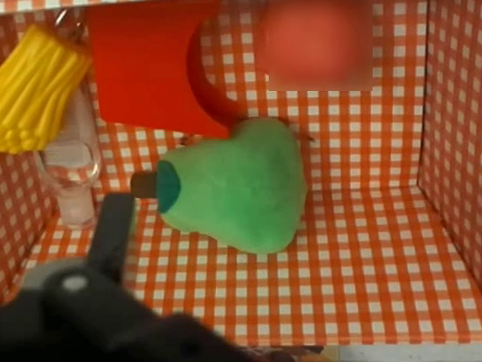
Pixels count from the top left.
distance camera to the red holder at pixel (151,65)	323 mm
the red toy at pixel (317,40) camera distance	289 mm
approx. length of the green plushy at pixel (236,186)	79 mm
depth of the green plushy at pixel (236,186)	328 mm
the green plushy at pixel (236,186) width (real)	55 mm
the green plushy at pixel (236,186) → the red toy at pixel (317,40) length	82 mm
